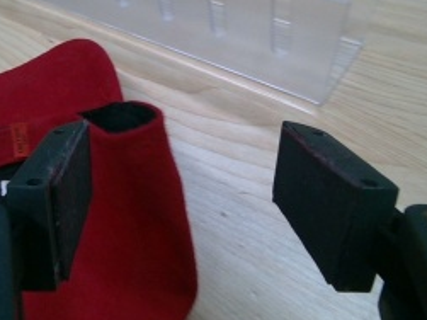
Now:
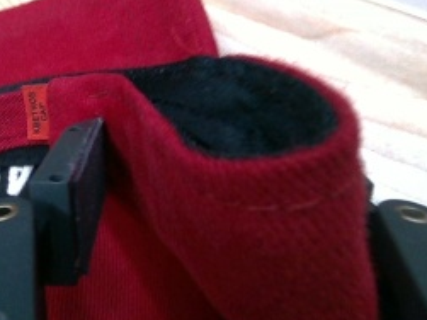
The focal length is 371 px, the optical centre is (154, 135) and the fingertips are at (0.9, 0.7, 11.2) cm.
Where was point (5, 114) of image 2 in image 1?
out of view
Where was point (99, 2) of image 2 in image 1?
[55, 73]
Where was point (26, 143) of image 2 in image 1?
[12, 161]
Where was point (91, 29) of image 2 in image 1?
[51, 90]
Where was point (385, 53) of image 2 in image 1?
[231, 100]
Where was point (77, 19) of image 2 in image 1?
[40, 84]
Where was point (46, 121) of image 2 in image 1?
[27, 145]
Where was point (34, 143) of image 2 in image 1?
[18, 160]
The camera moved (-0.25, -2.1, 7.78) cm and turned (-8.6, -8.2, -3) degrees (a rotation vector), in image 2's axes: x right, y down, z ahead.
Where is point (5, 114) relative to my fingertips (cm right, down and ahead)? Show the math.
Same point in image 1: out of view, so can't triangulate
Estimated depth ≈ 11.9 cm
Right of the camera = (x − centre x) × depth / focal length = (5 − 154) × 11.9 / 371 = -4.8 cm
Down from the camera = (y − centre y) × depth / focal length = (114 − 135) × 11.9 / 371 = -0.7 cm
Offset = (right, down, depth) − fingertips = (-4.8, -0.7, 11.9) − (0.9, 0.7, 11.2) = (-5.7, -1.4, 0.7) cm
If I closed now, would that point be between the fingertips? no
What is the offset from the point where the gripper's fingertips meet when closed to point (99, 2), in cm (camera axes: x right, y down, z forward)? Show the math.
Same point in image 1: (55, 73)
Lens distortion: small
Without the rotation = (55, 73) rotated by (8.6, 8.2, 3) degrees = (112, 12)
Parallax in x = 112 − 99 = 13 px
Pixels from centre = 112 − 154 = -42 px
Depth = (focal length × move right − pixels from centre × move ahead) / parallax = (371 × (-0.25) − (-42) × 7.78) / 13 = (-92.75 − (-326.76)) / 13 = 234.01 / 13 = 18.0 cm
Right of the camera = (x − centre x) × depth / focal length = (99 − 154) × 18.0 / 371 = -2.7 cm
Down from the camera = (y − centre y) × depth / focal length = (2 − 135) × 18.0 / 371 = -6.5 cm
Offset = (right, down, depth) − fingertips = (-2.7, -6.5, 18.0) − (0.9, 0.7, 11.2) = (-3.6, -7.2, 6.8) cm
If I closed now, would that point be between the fingertips? no
